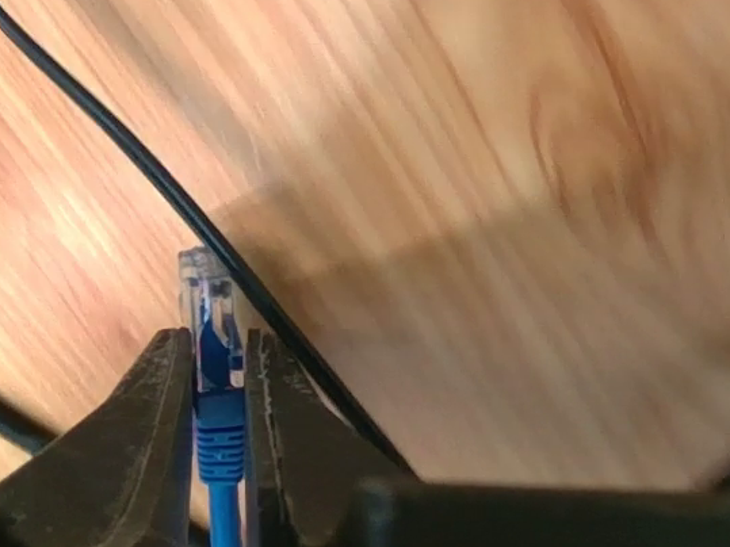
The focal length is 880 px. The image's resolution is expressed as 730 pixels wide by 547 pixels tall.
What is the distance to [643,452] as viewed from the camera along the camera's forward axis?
5.65 inches

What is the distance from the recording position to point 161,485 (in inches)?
3.61

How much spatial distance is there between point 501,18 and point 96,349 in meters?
0.110

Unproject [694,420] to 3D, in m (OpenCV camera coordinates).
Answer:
(0.047, 0.021, 0.136)

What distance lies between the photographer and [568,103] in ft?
0.373

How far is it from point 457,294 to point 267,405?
4.2 centimetres

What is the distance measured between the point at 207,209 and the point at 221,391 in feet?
0.099

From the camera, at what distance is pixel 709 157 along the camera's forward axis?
0.368 ft

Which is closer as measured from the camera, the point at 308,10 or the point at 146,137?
the point at 308,10

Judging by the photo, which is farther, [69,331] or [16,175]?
[69,331]

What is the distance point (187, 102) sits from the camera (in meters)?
0.132

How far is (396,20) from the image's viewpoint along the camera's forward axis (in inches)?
4.49

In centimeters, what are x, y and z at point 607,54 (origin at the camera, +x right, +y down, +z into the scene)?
(2.8, -2.6, 10.8)

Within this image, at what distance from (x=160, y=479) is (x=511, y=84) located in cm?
6.5

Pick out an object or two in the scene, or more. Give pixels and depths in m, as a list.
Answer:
- plug (209, 316): 0.140 m

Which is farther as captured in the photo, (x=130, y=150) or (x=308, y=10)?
(x=130, y=150)

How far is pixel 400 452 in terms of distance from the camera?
163 millimetres

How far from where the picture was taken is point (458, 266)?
0.134m
